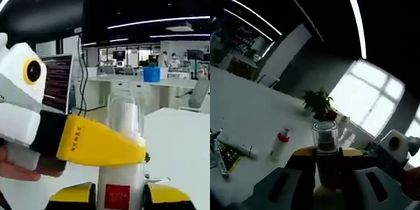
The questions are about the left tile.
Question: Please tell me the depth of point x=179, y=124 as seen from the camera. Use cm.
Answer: 92.1 centimeters

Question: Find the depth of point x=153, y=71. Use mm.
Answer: 2874 millimeters

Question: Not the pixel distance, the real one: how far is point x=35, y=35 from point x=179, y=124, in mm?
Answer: 834 millimeters

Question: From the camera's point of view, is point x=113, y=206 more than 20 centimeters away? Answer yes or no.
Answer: no

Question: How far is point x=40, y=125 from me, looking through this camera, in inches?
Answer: 4.1 inches

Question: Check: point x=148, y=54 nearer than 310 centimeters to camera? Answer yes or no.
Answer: no

